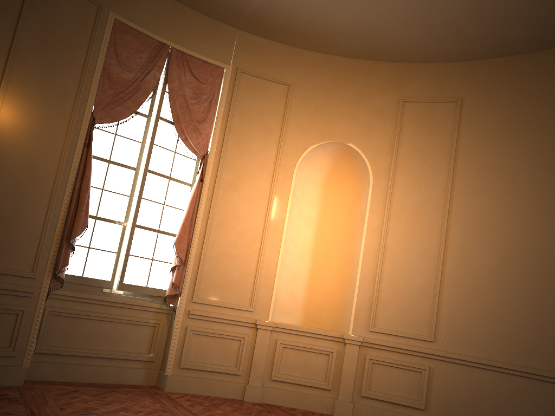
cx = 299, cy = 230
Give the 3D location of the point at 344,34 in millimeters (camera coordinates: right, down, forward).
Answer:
(518, -2266, 5561)

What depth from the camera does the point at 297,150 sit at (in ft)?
19.1

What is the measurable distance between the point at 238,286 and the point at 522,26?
4.07m

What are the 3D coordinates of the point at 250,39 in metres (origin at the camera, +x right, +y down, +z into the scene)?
(-0.60, -2.32, 5.85)

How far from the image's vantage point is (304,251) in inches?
238

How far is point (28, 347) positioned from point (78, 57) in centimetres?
281

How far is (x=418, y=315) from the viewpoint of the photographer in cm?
529

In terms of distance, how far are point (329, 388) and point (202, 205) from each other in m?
2.49

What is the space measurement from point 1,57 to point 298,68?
318cm

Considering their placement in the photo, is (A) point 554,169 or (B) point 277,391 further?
(B) point 277,391

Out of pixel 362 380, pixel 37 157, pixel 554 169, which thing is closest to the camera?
pixel 37 157

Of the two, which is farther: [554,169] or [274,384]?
[274,384]

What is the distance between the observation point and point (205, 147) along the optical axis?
5536 mm

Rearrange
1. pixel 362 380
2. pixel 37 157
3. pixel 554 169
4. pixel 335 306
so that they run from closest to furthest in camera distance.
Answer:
pixel 37 157 → pixel 554 169 → pixel 362 380 → pixel 335 306

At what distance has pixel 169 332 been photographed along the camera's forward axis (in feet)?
17.8

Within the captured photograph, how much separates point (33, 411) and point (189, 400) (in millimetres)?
1558

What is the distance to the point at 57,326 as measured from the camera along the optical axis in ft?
15.8

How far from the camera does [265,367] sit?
5418mm

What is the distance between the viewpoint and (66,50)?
4627mm

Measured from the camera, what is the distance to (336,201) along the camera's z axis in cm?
619

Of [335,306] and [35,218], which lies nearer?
[35,218]

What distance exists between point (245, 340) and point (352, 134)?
9.05 ft

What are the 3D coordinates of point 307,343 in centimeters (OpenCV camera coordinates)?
(8, 129, 548)
